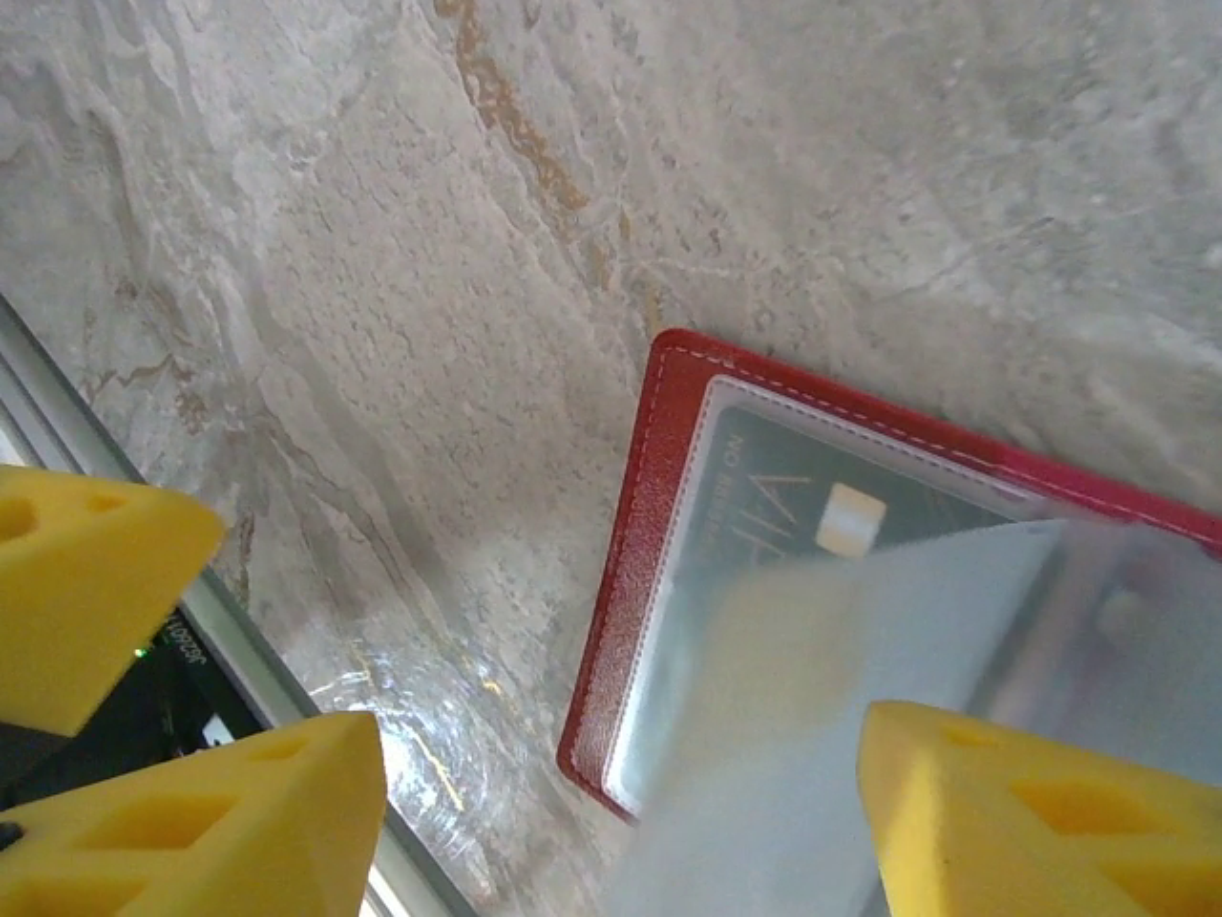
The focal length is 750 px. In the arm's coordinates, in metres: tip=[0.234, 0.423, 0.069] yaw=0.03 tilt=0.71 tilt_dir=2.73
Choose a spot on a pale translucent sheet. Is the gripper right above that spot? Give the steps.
Pale translucent sheet: at (898, 669)
Where the gripper would land: (775, 633)
Error right in the image ≈ 0.020 m
Error up in the image ≈ -0.001 m
Image right, in the arm's axes = (cos(yaw), sin(yaw)) = (cos(0.03), sin(0.03)) = (1.000, 0.030)
Image up, in the arm's axes = (-sin(yaw), cos(yaw)) = (-0.030, 1.000)
Move = error right × image right + error up × image up = 0.020 × (1.000, 0.030) + (-0.001) × (-0.030, 1.000) = (0.020, 0.000) m
Goal = tip + move = (0.234, 0.423) + (0.020, 0.000) = (0.254, 0.423) m
Distance to move = √(0.020² + 0.000²) = 0.02000 m
Lined up (within 0.02 m)? 0.02000 ≥ 0.02, so no
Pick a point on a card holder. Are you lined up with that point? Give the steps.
Card holder: at (650, 554)
Where the gripper would land: (775, 633)
Error right in the image ≈ -0.029 m
Error up in the image ≈ 0.008 m
Image right, in the arm's axes = (cos(yaw), sin(yaw)) = (cos(0.03), sin(0.03)) = (1.000, 0.030)
Image up, in the arm's axes = (-sin(yaw), cos(yaw)) = (-0.030, 1.000)
Move = error right × image right + error up × image up = -0.029 × (1.000, 0.030) + 0.008 × (-0.030, 1.000) = (-0.029, 0.007) m
Goal = tip + move = (0.234, 0.423) + (-0.029, 0.007) = (0.205, 0.430) m
Distance to move = √((-0.029)² + 0.007²) = 0.030 m
Lined up (within 0.02 m)? 0.030 ≥ 0.02, so no
